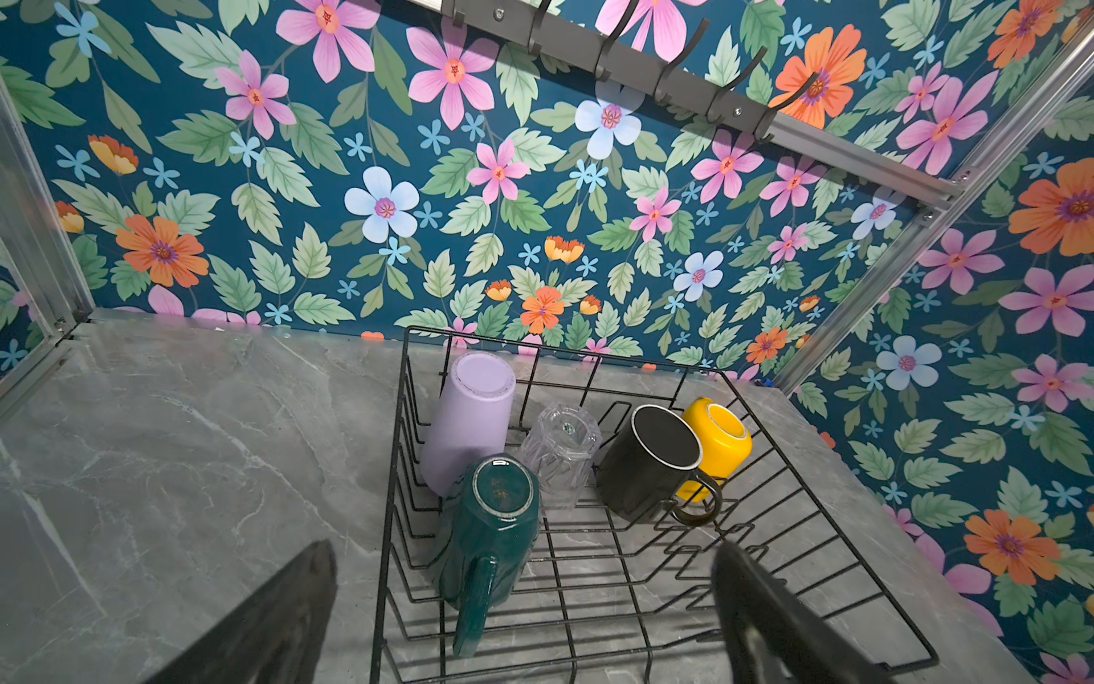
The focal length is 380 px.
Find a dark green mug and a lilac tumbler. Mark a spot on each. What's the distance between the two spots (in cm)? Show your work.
Dark green mug: at (488, 528), depth ~ 26.4 cm
Lilac tumbler: at (469, 428), depth ~ 33.9 cm
Difference in the image plane ~ 5.5 cm
Depth difference = 33.9 - 26.4 = 7.5 cm
Straight-line distance = sqrt(difference in the image plane**2 + depth difference**2) = sqrt(5.5**2 + 7.5**2) = 9.3 cm
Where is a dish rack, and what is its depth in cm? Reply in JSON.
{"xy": [609, 606], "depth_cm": 38.1}
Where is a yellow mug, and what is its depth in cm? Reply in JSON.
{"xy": [723, 435], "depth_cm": 42.7}
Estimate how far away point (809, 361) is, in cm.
79.3
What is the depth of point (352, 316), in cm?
56.0
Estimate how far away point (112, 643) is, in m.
0.27
